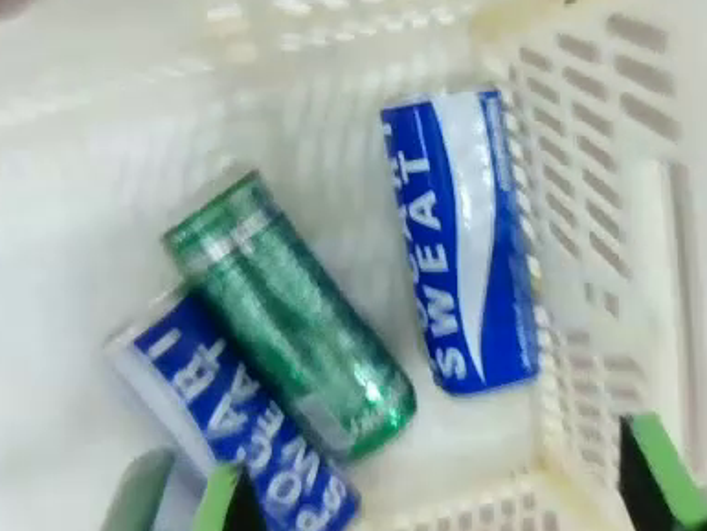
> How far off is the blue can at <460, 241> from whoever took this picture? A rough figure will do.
0.26 meters
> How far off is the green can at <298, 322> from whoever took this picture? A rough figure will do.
0.27 meters
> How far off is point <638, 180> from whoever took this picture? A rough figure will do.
0.18 meters
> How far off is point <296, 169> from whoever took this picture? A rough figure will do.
0.30 meters
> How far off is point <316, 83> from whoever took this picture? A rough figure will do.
0.29 meters
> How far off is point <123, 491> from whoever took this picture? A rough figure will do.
0.29 meters
